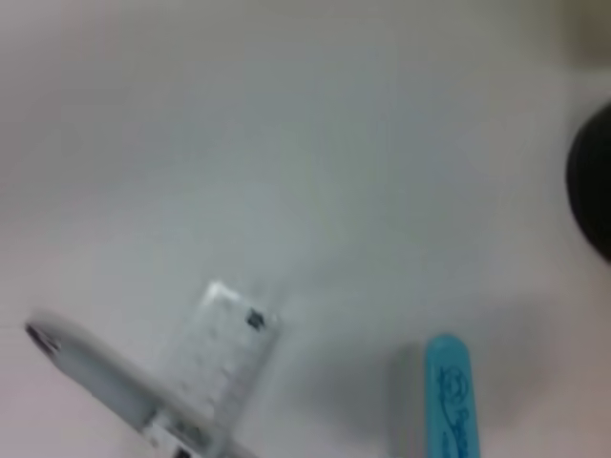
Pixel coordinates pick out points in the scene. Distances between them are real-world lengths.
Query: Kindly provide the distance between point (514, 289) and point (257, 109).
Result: Roughly 4.8 inches in a straight line.
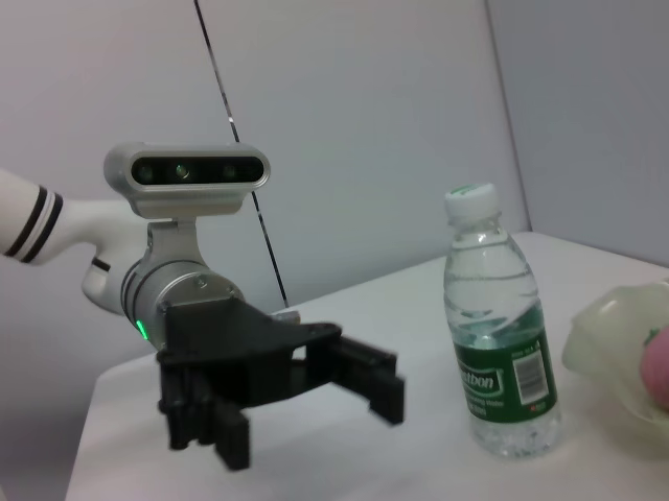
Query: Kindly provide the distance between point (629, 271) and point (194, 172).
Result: Roughly 19.0 inches in a straight line.
